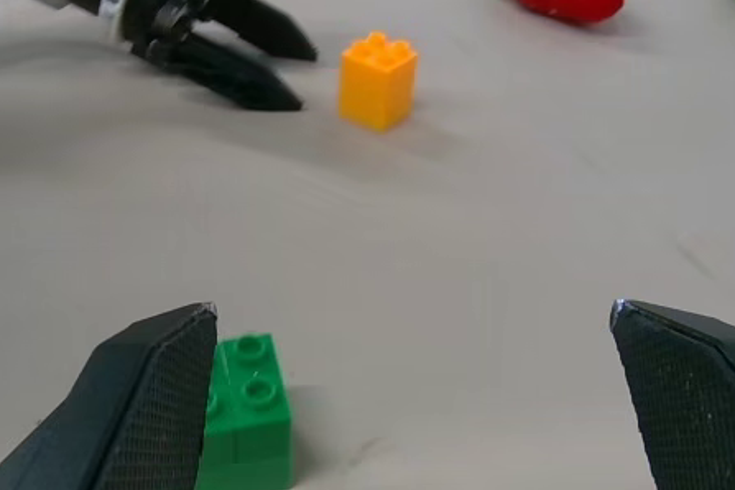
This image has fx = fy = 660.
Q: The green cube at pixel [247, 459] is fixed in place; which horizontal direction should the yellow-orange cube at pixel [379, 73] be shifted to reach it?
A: left
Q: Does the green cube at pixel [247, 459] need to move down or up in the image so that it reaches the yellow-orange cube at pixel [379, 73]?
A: up
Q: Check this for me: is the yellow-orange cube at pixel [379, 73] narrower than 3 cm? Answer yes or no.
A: no
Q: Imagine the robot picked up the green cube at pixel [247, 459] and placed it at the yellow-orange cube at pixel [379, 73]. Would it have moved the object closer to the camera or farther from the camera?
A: farther
